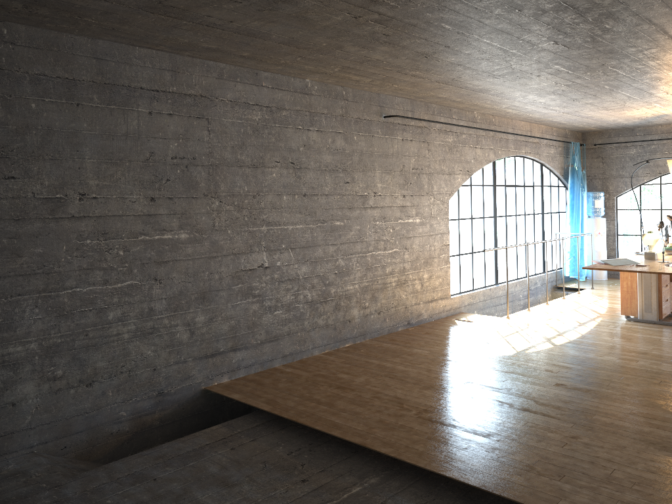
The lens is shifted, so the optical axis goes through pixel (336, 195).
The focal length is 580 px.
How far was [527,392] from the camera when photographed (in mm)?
4179

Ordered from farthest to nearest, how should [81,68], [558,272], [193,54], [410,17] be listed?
1. [558,272]
2. [193,54]
3. [81,68]
4. [410,17]

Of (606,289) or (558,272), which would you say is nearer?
(606,289)

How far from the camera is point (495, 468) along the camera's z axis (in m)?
3.01

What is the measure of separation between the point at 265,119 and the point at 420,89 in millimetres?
1794

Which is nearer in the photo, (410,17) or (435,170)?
(410,17)

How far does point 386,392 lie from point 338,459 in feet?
3.19

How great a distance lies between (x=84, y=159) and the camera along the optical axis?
12.4 ft

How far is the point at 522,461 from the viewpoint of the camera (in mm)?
3089

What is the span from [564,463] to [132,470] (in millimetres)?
2349

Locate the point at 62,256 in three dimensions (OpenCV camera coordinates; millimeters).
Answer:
(-1736, 388, 3670)

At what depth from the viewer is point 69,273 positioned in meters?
3.70

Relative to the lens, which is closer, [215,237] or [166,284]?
[166,284]

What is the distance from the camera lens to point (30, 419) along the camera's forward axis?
352 centimetres

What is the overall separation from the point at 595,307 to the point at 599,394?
3.48 metres

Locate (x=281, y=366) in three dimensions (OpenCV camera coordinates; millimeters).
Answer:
(-468, 1459, 4948)

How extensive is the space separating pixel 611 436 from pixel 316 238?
2831 millimetres

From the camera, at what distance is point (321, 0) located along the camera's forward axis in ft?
10.5

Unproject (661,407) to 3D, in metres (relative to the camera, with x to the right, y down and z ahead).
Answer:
(2.16, 1.40, 3.83)

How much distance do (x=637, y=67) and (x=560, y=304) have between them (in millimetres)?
3559

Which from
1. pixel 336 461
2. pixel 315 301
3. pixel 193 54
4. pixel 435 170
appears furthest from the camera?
pixel 435 170

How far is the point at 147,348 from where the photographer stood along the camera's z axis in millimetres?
4082

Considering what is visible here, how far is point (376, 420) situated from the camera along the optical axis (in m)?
3.70
